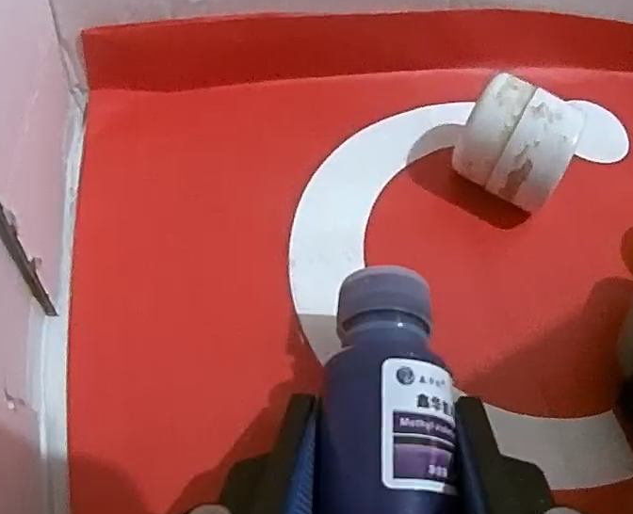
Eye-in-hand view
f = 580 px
How far away from the viewer does the blue bottle at x=389, y=423 sit?
Looks like 98 mm.

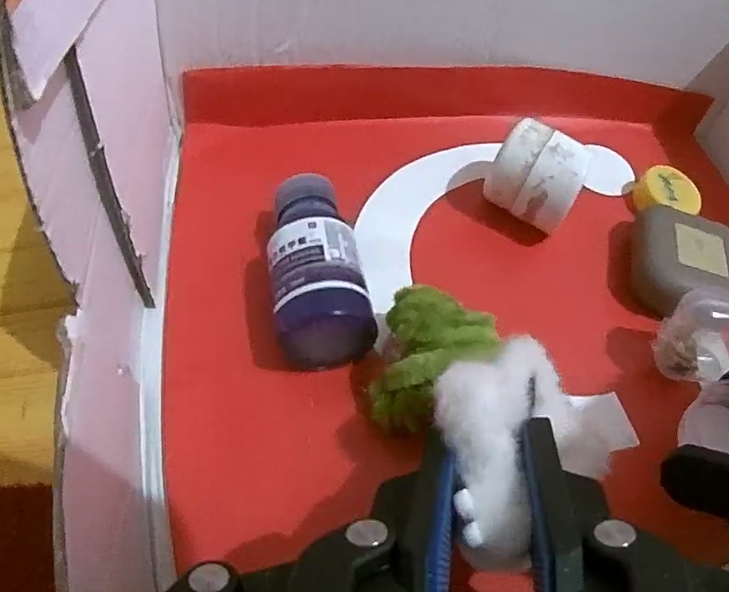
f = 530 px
How far away from the viewer does the green tuft at x=437, y=341 sit?
Looks like 133 mm.

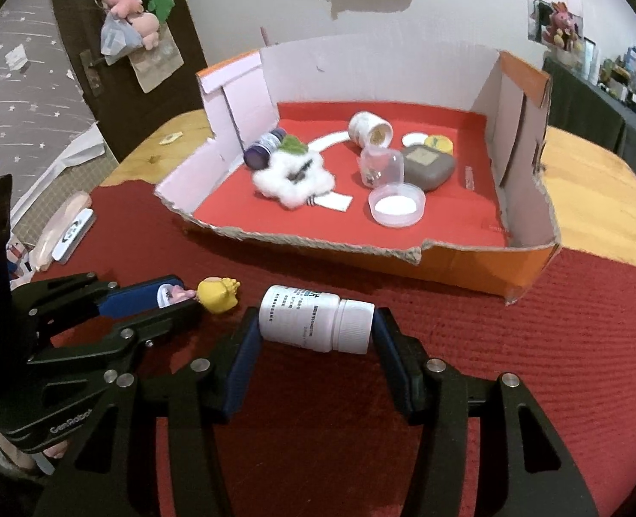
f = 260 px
How far away from the viewer does the dark door at x=133, y=108 sit?
Looks like 916 mm.

